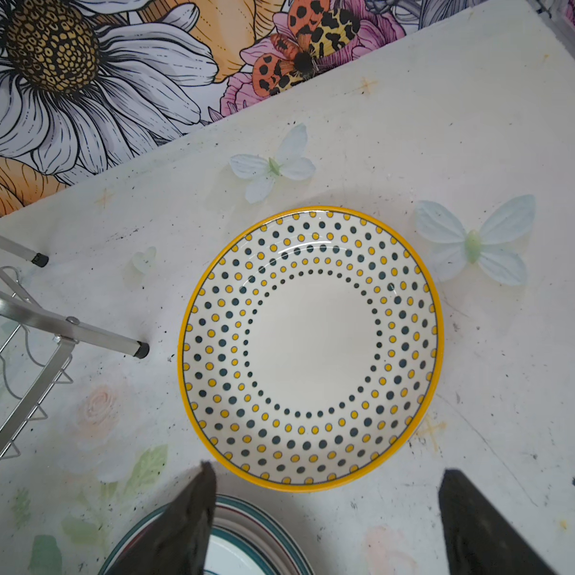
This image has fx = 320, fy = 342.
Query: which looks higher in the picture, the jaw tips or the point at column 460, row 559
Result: the jaw tips
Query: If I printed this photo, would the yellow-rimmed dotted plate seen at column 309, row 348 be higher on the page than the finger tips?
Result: yes
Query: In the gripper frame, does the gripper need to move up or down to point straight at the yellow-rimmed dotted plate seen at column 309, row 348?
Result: down
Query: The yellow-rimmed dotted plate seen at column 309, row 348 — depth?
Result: 27.8 centimeters
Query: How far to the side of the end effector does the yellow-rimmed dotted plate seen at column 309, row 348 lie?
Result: left: 1.8 centimeters
